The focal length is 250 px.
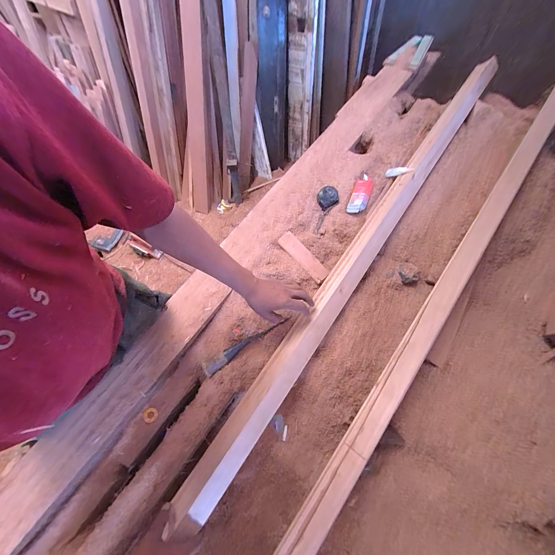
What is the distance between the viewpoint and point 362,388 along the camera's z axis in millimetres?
621

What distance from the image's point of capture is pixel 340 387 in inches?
24.09

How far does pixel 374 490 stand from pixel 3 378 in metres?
0.705

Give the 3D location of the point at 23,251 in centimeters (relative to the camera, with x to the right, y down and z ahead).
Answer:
(-18.3, -1.9, 18.3)

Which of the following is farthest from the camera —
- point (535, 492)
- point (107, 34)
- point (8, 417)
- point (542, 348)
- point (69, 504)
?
point (107, 34)

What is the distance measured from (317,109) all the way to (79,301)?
1.938m

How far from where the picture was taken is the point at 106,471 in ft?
1.942

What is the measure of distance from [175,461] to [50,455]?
275mm

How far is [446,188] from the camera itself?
2.745ft

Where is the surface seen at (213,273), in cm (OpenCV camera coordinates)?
(-12.1, -0.7, 48.1)

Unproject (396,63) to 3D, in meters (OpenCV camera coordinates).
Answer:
(0.614, -1.101, 1.300)

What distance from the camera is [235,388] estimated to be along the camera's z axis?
0.616 m

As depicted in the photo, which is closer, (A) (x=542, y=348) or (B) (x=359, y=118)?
(A) (x=542, y=348)

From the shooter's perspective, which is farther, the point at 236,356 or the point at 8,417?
the point at 236,356

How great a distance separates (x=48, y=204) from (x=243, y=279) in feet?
1.100

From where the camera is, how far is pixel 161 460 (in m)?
0.547

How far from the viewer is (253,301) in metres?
0.519

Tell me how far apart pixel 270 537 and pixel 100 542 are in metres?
0.348

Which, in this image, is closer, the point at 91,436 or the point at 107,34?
the point at 91,436

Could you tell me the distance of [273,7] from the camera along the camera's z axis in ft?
4.617

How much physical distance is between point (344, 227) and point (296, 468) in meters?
0.659

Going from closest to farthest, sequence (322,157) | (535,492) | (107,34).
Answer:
(535,492), (322,157), (107,34)

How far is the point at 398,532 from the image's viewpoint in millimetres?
541
